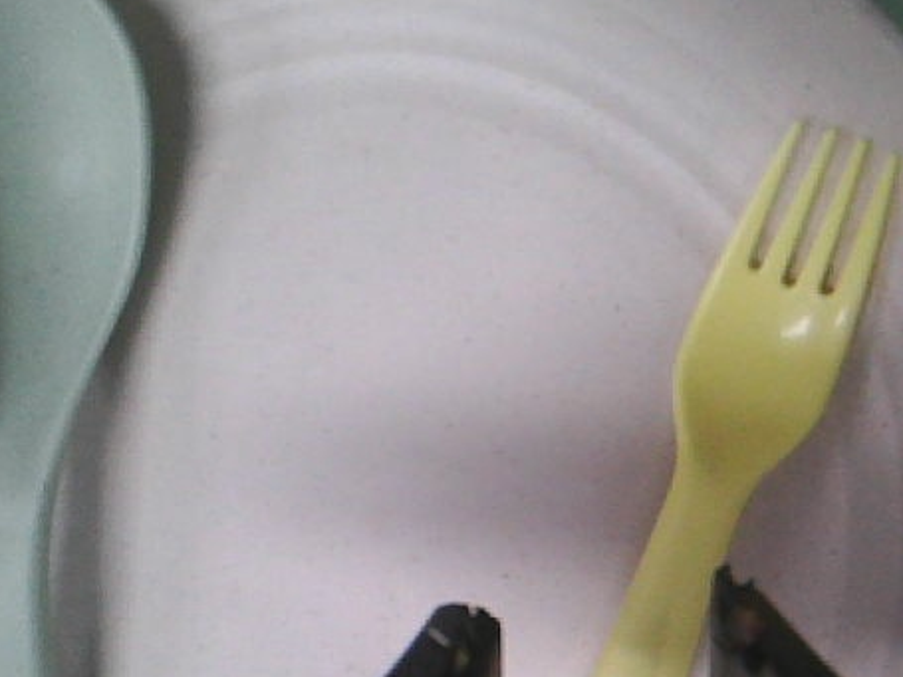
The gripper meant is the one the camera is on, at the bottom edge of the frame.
Compared with the jaws, the plate located at (x=457, y=177) is off to the left.
Along where the gripper points, the separation between its tips and the plate located at (x=457, y=177) is 7.7 centimeters.
